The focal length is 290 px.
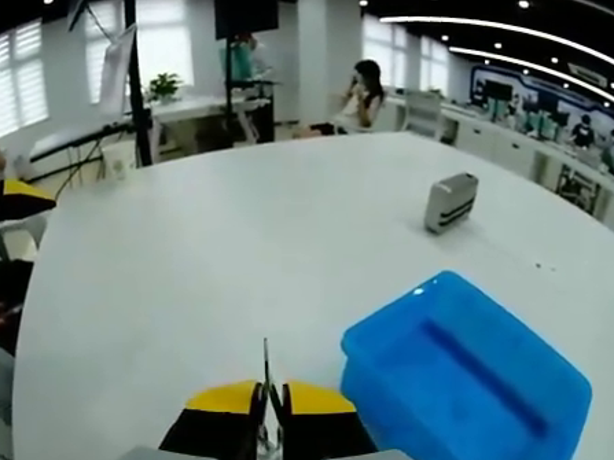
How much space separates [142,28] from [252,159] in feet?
13.973

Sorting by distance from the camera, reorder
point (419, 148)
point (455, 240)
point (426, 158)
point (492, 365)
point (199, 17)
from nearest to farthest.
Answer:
point (492, 365)
point (455, 240)
point (426, 158)
point (419, 148)
point (199, 17)

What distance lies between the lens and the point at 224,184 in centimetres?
48.5

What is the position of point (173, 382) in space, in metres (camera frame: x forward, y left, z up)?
(0.168, 0.090, -0.107)

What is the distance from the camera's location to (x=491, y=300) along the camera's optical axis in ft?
0.608

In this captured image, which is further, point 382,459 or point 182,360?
point 182,360

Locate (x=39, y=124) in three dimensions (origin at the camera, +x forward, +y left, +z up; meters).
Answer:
(2.601, 3.708, 1.604)

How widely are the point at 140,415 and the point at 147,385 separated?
0.025 m

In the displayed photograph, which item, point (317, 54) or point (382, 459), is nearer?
point (382, 459)

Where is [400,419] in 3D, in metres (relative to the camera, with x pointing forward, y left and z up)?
(0.127, -0.054, -0.100)

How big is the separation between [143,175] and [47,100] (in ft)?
13.740

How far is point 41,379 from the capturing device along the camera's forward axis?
5.31 inches

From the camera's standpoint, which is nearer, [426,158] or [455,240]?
[455,240]

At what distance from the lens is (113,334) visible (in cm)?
19.4

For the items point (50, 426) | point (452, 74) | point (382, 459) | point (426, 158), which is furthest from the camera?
point (452, 74)

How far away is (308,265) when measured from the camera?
11.73 inches

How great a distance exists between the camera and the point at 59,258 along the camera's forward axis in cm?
27.2

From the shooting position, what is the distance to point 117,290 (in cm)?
24.0

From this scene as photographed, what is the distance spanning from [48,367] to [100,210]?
314 millimetres

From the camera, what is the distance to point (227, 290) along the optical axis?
0.846 feet

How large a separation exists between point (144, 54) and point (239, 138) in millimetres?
2696

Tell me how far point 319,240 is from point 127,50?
62.3 centimetres

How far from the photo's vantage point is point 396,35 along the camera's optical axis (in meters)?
4.887
